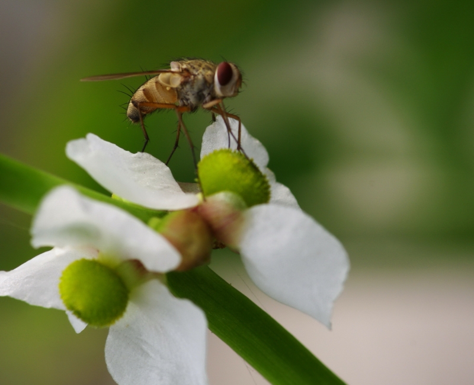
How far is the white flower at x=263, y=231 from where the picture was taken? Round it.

Relative to the camera, the white flower at x=263, y=231 sits at a depth of 0.05 m.

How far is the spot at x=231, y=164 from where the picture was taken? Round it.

Relative to the camera, the spot at x=231, y=164 sits at a depth of 0.05 m.

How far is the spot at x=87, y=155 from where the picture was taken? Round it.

Relative to the camera, the spot at x=87, y=155 sits at a depth of 0.05 m.

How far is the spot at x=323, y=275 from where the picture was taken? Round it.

Relative to the camera, the spot at x=323, y=275 sits at a depth of 0.05 m.

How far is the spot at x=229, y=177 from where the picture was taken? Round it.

Relative to the camera, the spot at x=229, y=177 sits at a depth of 0.05 m.

